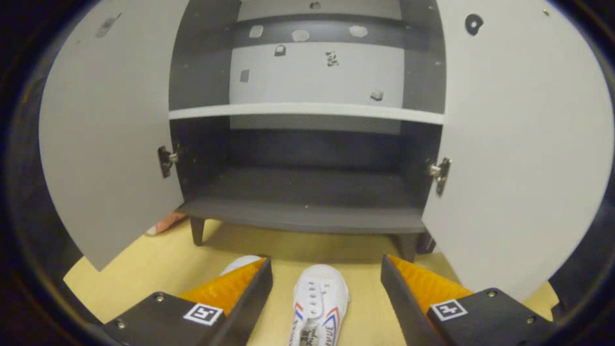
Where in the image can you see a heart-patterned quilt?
Not in the image.

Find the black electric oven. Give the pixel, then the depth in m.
No black electric oven in view.

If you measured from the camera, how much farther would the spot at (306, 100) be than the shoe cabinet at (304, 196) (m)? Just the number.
0.143

